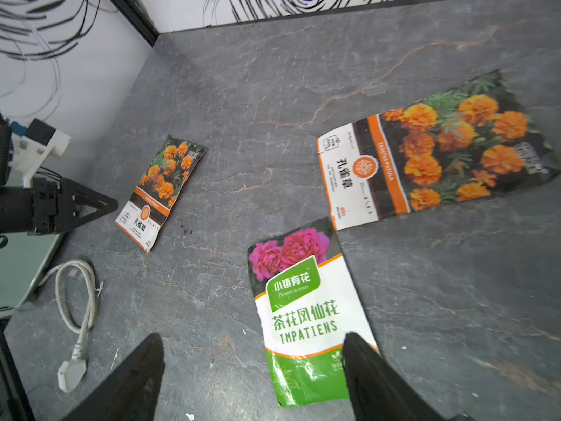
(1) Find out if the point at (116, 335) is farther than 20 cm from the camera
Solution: Yes
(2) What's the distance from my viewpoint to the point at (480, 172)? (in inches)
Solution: 9 in from the camera.
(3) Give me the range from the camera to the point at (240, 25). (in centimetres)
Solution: That's 43 cm.
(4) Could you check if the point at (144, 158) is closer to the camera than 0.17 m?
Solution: No
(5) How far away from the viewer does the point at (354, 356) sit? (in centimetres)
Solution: Maybe 9 cm.
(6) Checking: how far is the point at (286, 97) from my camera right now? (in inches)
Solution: It's about 13 in away.
